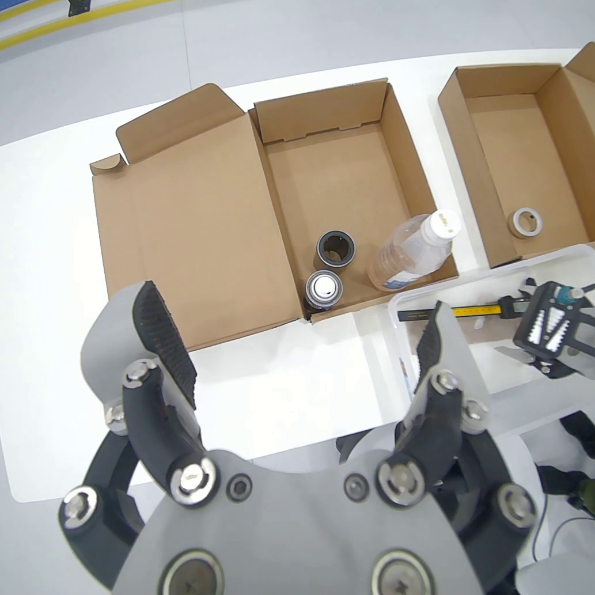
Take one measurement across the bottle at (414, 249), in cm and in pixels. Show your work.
Real size ≈ 6.5 cm
Endpoints: (399, 225), (430, 274)
Apparent size = √((430 − 399)² + (274 − 225)²) = 58 px
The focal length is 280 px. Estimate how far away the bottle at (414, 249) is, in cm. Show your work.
Distance from the camera = focal length × real size ÷ apparent size = 280 × 6.5 ÷ 58 = 31.4 cm
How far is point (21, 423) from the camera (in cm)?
38.3
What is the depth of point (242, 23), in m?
1.419
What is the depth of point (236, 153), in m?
0.385
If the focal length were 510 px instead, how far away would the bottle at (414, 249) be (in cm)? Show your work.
Distance from the camera = focal length × real size ÷ apparent size = 510 × 6.5 ÷ 58 = 57.2 cm
